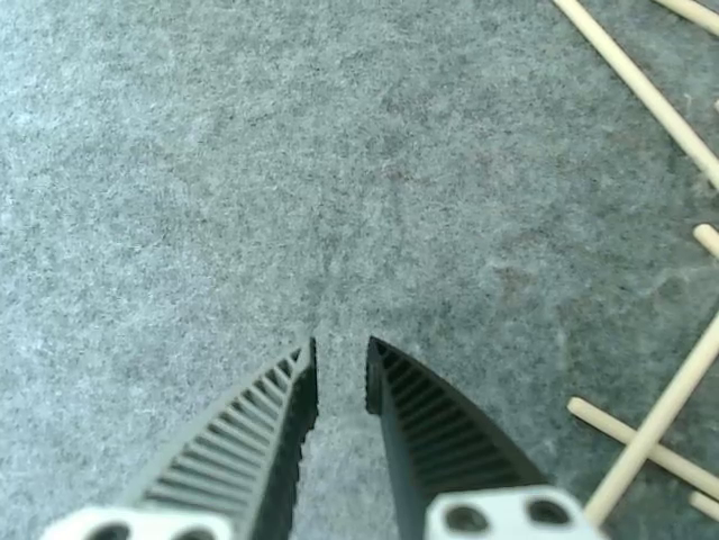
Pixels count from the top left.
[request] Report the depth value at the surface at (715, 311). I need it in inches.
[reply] About 6.5 in.
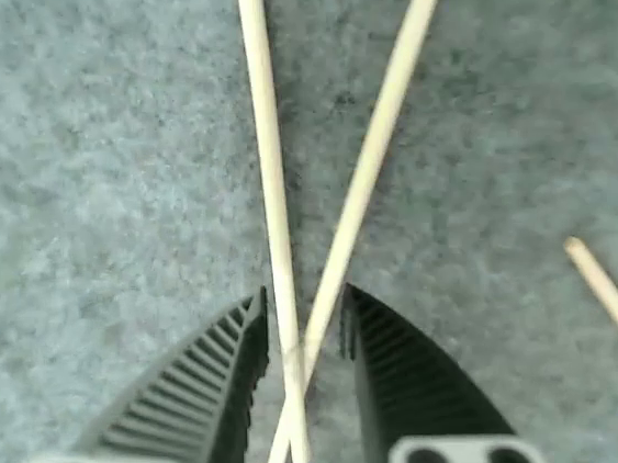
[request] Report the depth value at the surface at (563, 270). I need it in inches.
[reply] About 5.8 in.
